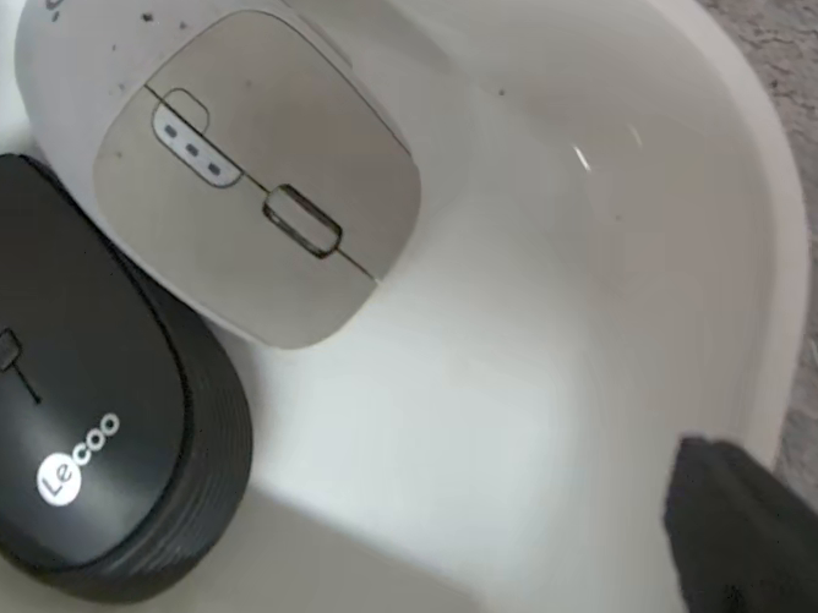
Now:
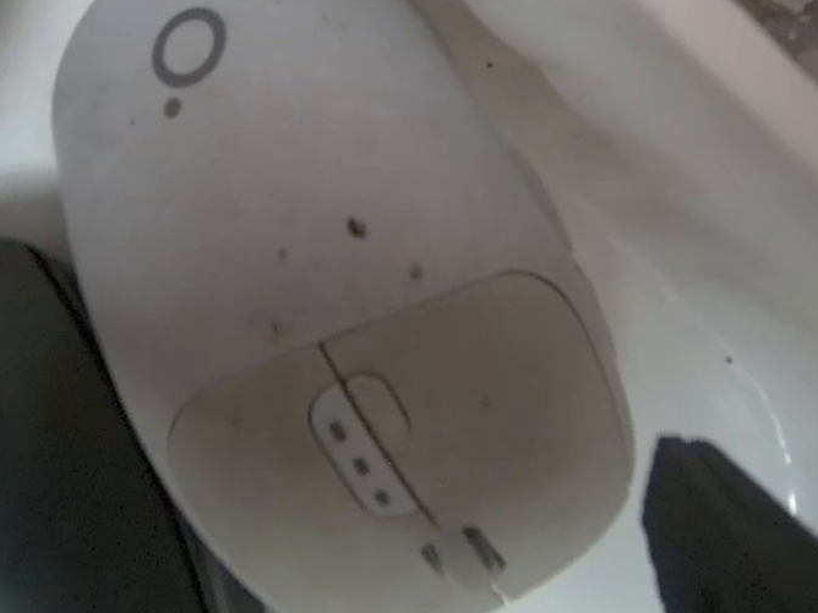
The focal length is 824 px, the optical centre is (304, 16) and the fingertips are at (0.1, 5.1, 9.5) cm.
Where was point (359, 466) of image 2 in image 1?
[190, 150]
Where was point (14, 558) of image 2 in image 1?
[33, 317]
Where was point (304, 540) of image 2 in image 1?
[186, 225]
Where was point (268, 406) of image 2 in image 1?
[131, 135]
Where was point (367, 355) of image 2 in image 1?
[171, 79]
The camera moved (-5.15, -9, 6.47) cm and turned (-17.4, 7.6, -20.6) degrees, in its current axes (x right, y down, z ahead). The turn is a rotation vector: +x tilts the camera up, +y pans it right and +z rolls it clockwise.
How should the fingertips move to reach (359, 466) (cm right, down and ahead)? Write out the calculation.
In image 1: (190, 150)
Lens distortion: small
Without the rotation = (190, 150) rotated by (17.4, -7.6, 20.6) degrees = (81, -168)
Parallax in y = -168 - 466 = -634 px
Pixels from centre = -168 - 16 = -184 px
Depth = (focal length × move down - pixels from centre × move ahead) / parallax = (824 × (-9) - (-184) × 6.47) / (-634) = (-7416 - (-1190.48)) / (-634) = -6225.52 / (-634) = 9.8 cm
Right of the camera ≈ 0.7 cm
Down from the camera ≈ 5.0 cm
From the fingertips = (right, down, depth) - fingertips = (0.7, 5.0, 9.8) - (0.1, 5.1, 9.5) = (0.6, -0.1, 0.3) cm
If I closed now, would that point be between the fingertips? yes
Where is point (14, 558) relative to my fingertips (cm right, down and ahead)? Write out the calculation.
In image 1: (33, 317)
Lens distortion: small
Without the rotation = (33, 317) rotated by (17.4, -7.6, 20.6) degrees = (-125, -65)
Parallax in y = -65 - 558 = -623 px
Pixels from centre = -65 - 16 = -81 px
Depth = (focal length × move down - pixels from centre × move ahead) / parallax = (824 × (-9) - (-81) × 6.47) / (-623) = (-7416 - (-524.07)) / (-623) = -6891.93 / (-623) = 11.1 cm
Right of the camera ≈ -3.9 cm
Down from the camera ≈ 6.8 cm
From the fingertips = (right, down, depth) - fingertips = (-3.9, 6.8, 11.1) - (0.1, 5.1, 9.5) = (-4.0, 1.7, 1.6) cm
If I closed now, would that point be between the fingertips? no
